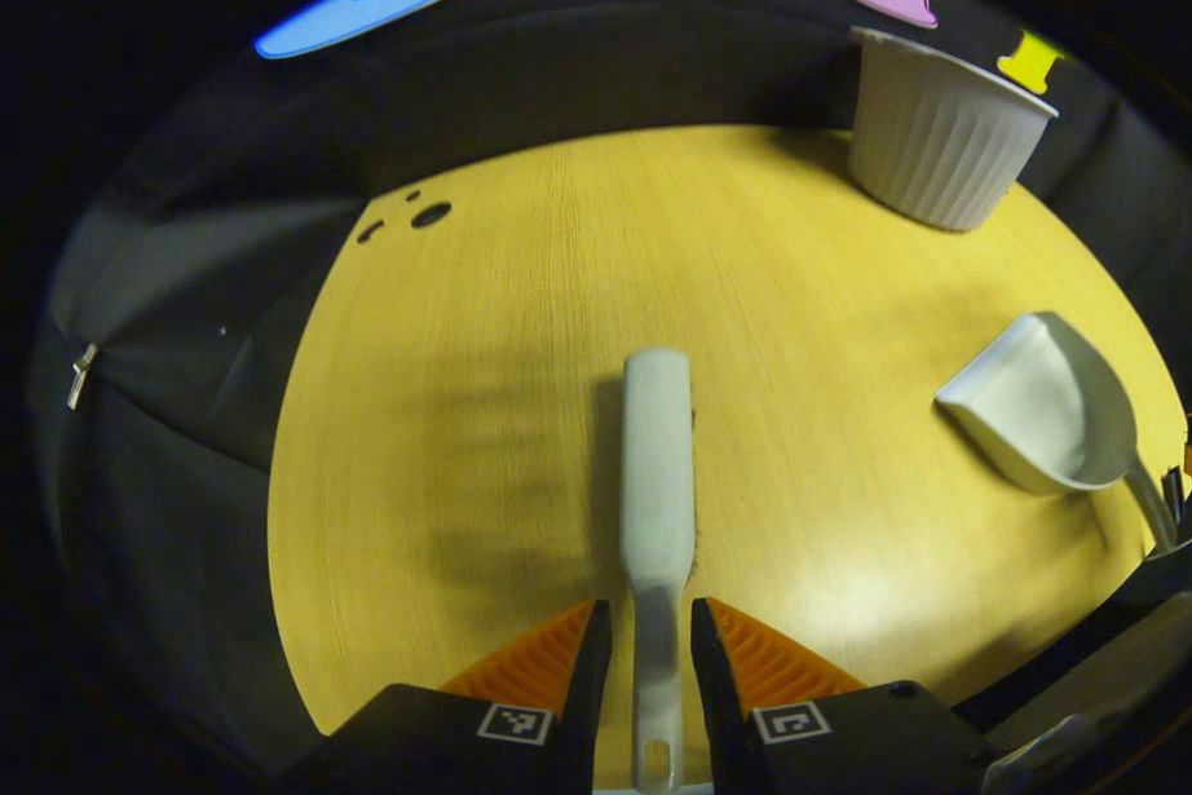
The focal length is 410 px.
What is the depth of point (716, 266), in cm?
30.1
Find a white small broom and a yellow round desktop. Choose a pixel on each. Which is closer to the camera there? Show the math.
White small broom: pixel (657, 466), depth ~ 17.6 cm
Yellow round desktop: pixel (821, 272), depth ~ 29.0 cm
Comparison: 17.6 < 29.0
Answer: white small broom
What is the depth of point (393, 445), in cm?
26.1
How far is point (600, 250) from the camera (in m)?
0.32
